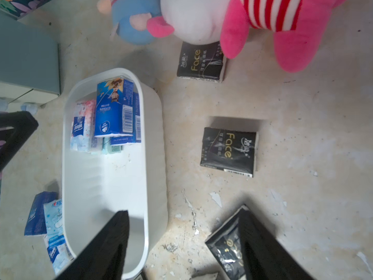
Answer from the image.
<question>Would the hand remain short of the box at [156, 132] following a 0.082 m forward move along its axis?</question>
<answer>yes</answer>
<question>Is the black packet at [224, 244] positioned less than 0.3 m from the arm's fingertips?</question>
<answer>yes</answer>
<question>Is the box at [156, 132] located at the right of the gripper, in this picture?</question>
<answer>no</answer>
